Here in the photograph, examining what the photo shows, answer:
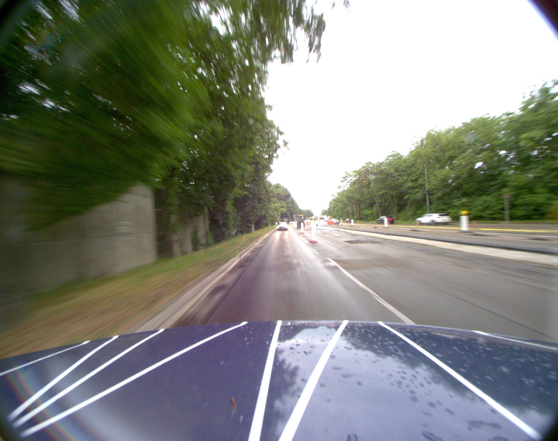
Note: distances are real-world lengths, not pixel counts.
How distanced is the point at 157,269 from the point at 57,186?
3.62 metres

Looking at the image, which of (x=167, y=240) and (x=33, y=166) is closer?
(x=33, y=166)

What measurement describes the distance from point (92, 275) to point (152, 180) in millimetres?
4234

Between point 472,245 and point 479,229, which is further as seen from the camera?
point 479,229

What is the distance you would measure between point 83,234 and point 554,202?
109 ft

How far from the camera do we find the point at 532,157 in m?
24.9

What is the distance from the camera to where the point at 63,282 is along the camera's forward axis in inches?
208

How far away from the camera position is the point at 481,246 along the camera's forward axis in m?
8.96

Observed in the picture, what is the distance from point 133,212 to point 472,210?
117 feet

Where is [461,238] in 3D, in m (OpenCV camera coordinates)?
(10.68, 0.93, 11.53)

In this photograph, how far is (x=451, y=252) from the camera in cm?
881

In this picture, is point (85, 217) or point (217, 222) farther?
point (217, 222)

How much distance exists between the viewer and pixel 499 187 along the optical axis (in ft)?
80.7

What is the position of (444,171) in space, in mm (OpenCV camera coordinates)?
(19989, -6160, 23872)

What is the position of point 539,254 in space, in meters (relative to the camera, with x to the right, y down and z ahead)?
(9.17, 1.11, 6.92)

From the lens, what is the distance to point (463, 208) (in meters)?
26.5

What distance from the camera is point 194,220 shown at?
13.7m

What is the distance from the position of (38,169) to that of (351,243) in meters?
14.0

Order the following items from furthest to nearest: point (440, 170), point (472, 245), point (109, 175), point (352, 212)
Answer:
point (352, 212)
point (440, 170)
point (472, 245)
point (109, 175)

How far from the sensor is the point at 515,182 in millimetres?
19851

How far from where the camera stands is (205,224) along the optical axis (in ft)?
46.5

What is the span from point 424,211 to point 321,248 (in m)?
33.2

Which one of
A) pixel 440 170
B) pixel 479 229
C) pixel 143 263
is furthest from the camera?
pixel 440 170
